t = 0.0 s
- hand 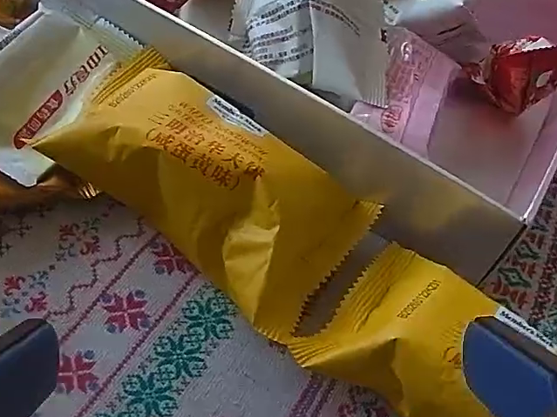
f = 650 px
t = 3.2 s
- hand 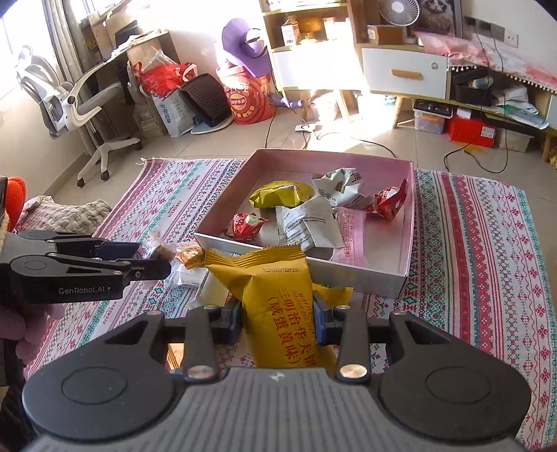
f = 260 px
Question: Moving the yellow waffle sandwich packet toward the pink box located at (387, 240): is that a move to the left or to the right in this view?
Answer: right

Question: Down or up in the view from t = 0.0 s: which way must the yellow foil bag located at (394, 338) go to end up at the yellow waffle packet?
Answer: up

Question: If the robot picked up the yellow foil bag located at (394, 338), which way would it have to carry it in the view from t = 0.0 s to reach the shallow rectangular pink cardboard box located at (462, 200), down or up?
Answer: up

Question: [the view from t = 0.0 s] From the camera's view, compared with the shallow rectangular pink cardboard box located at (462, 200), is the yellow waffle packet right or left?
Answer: left

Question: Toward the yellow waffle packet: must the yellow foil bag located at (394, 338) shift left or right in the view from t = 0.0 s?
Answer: left

